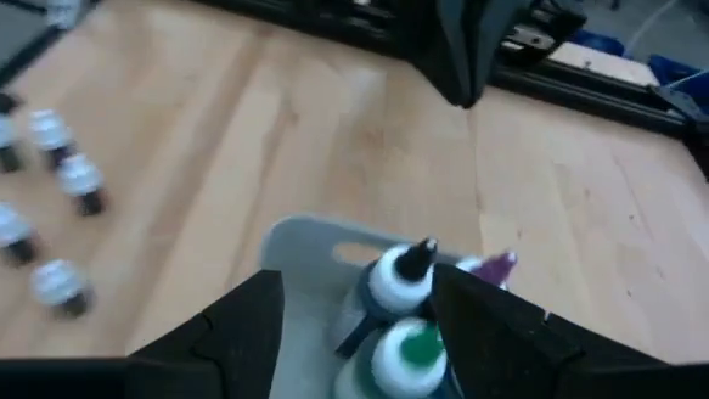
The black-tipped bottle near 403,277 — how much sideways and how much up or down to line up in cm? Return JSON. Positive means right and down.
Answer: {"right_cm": 2.5, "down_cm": 3.5}
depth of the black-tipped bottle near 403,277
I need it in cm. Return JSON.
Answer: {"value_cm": 17.7}
